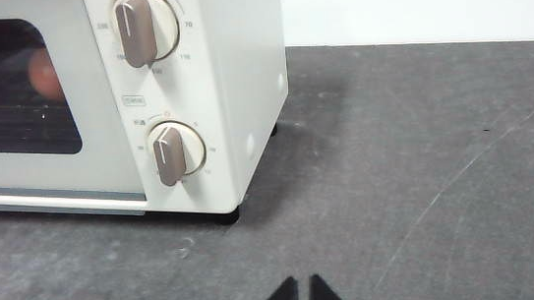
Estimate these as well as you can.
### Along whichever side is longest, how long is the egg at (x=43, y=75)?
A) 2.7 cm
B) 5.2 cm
A

